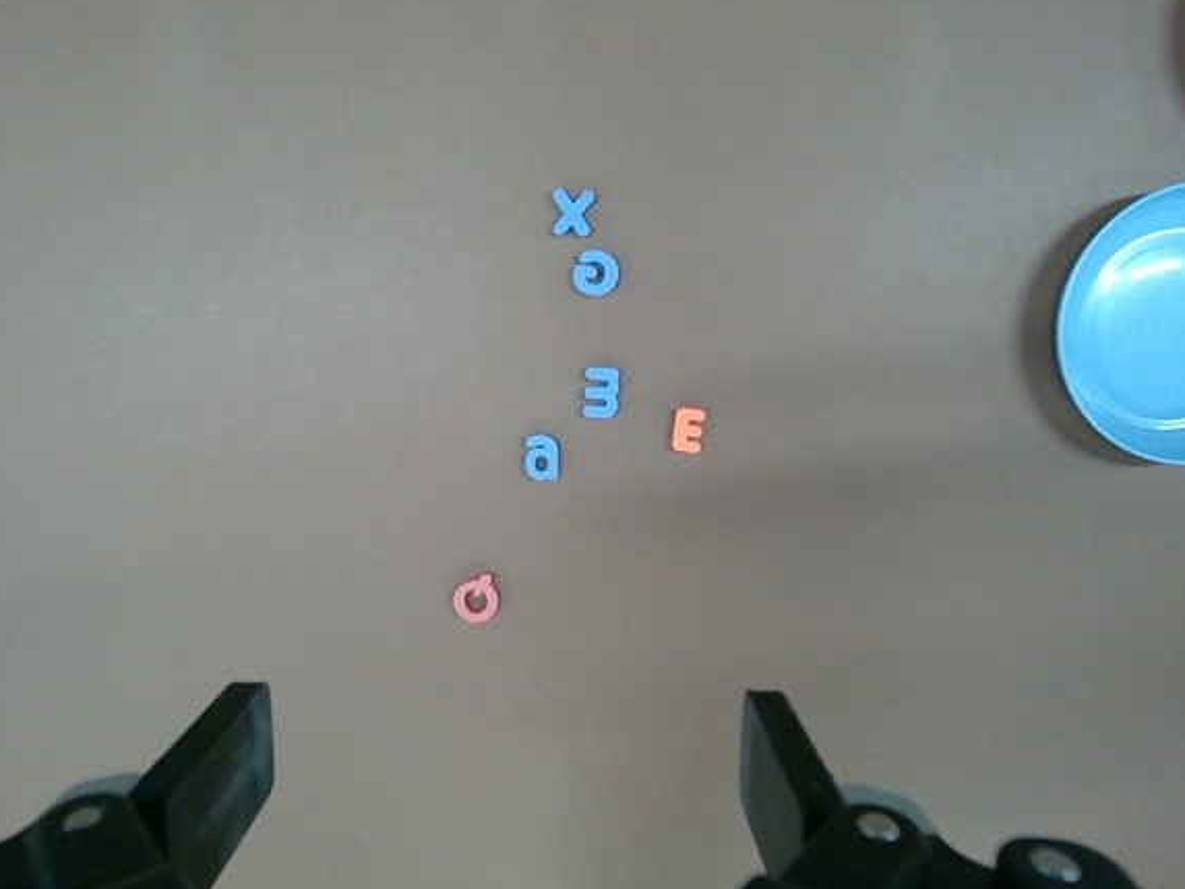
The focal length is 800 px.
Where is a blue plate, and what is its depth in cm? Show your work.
Location: (1138, 298)
Opposite edges: (1135, 203), (1135, 453)
Span in pixels = 453 - 203 = 250 px
Actual span ~ 17.8 cm
Distance from the camera = focal length * actual span / span in pixels = 800 * 17.8 / 250 = 57.0 cm
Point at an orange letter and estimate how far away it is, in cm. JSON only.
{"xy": [687, 428], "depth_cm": 58.6}
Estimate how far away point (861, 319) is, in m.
0.581
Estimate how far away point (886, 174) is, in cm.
56.9
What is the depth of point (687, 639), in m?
0.609
